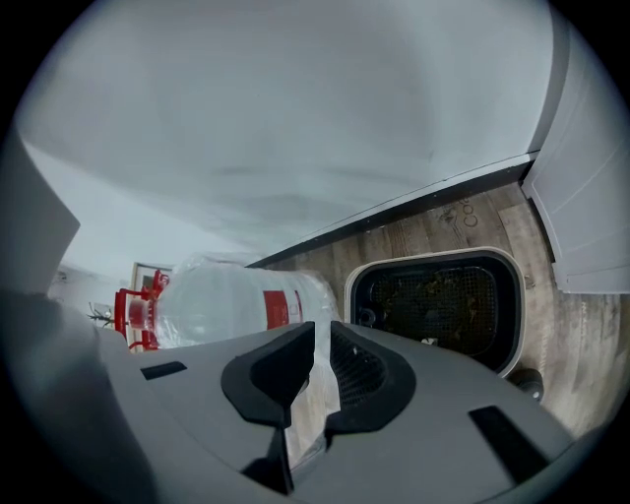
(1) Check which of the point at (213, 200) and the point at (340, 112) is farther from the camera.
Solution: point at (213, 200)
